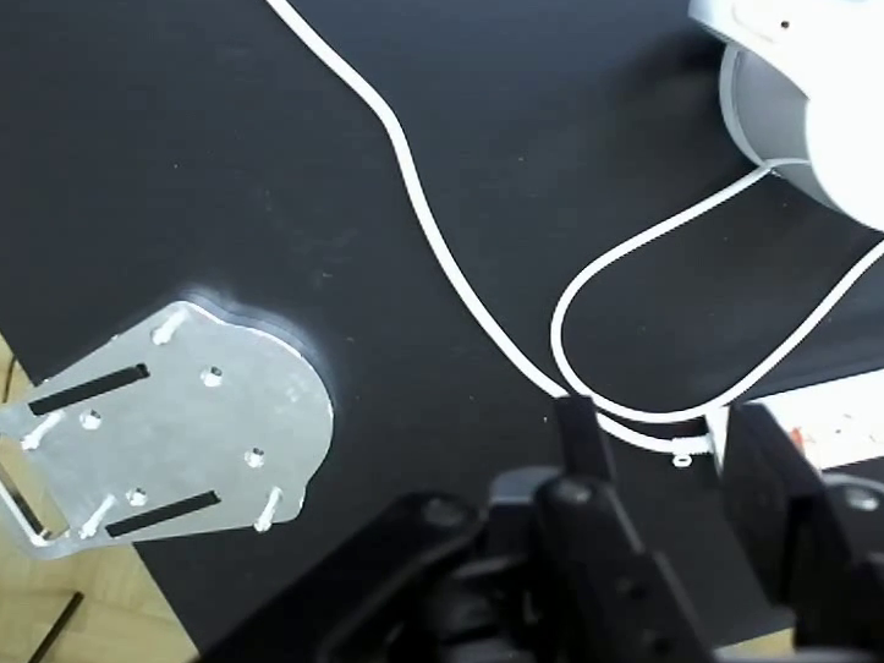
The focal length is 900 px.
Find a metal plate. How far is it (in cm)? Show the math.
Position in the image: (195, 415)
Opposite edges: (96, 349), (205, 534)
Size in the image = sqrt((205 - 96)^2 + (534 - 349)^2) = 215 px
True size: about 16.5 cm
Depth = focal length * true size / size in the image = 900 * 16.5 / 215 = 69.1 cm
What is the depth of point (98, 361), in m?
0.647
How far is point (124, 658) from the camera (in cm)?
170.9
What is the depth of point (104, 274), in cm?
63.9
